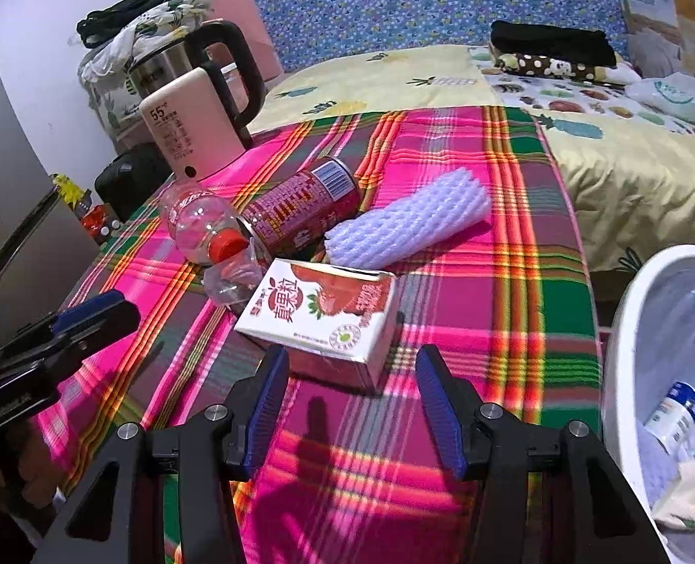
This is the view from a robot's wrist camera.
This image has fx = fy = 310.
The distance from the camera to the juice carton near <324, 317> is 145 mm.
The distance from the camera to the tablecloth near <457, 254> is 192 mm.
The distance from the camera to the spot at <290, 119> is 727 mm.
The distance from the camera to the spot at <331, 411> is 148 mm.
